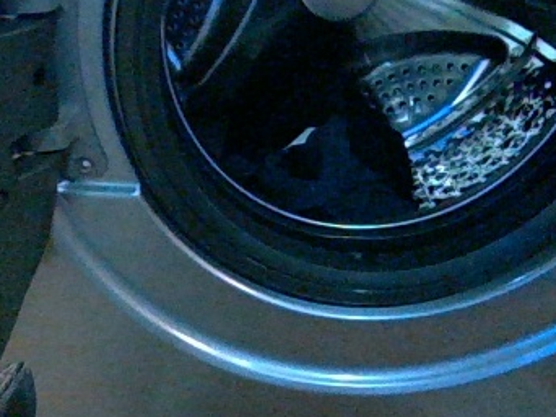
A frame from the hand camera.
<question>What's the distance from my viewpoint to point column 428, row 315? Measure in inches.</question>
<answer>Somewhere near 20.1 in.</answer>
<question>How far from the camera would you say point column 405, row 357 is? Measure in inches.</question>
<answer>Estimated at 20.6 in.</answer>
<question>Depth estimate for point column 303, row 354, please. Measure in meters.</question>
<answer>Roughly 0.518 m.</answer>
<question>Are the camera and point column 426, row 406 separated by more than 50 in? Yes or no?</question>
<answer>No.</answer>
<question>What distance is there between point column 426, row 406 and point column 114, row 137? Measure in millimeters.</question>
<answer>About 354 mm apart.</answer>
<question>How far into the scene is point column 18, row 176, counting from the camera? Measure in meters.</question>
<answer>It's roughly 0.370 m from the lens.</answer>
